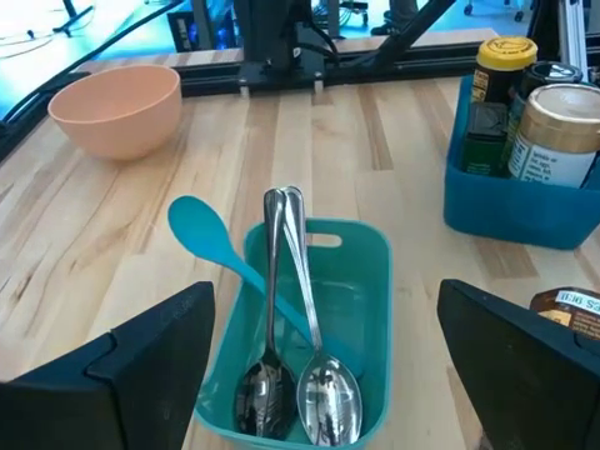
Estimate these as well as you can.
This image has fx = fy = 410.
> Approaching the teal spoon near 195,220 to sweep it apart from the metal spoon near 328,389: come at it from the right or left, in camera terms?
Right
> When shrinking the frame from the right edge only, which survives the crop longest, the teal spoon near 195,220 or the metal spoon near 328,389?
The teal spoon
